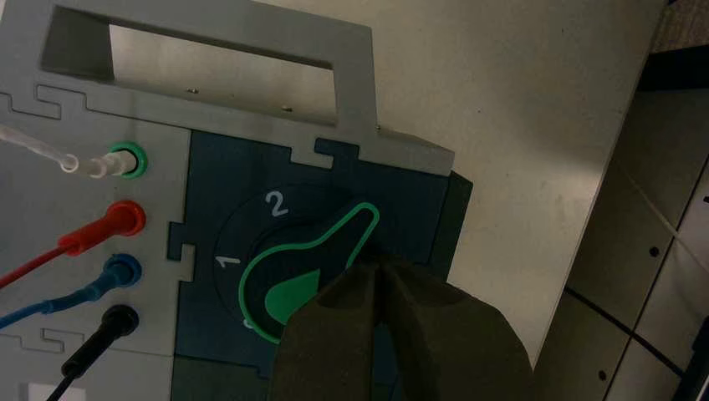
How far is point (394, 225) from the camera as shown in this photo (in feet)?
0.472

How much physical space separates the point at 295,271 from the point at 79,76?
105 millimetres

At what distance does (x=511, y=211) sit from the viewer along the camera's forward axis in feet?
0.777

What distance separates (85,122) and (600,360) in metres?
0.476

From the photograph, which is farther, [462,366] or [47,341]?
[47,341]

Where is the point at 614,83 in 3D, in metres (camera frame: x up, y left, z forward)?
(0.072, -0.159, 0.219)

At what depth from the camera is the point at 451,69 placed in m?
0.211

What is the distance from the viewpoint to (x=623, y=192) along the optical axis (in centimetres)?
37.2

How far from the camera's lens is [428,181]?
14.0 centimetres

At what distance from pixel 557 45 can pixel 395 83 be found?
3.85 inches

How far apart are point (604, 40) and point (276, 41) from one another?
0.200 m

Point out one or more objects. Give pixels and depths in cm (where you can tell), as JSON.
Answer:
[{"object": "grey handle", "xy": [210, 50]}, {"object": "coloured wire plugs", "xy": [117, 216]}, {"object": "knob", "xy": [306, 271], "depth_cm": 12.6}]

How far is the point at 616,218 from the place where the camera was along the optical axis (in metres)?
0.376

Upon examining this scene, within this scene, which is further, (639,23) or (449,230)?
(639,23)

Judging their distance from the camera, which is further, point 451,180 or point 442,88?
point 442,88

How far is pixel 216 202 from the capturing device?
0.138m

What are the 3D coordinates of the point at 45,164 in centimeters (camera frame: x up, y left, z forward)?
(1.4, 11.3, 13.1)

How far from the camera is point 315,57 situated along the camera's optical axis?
12.6 cm
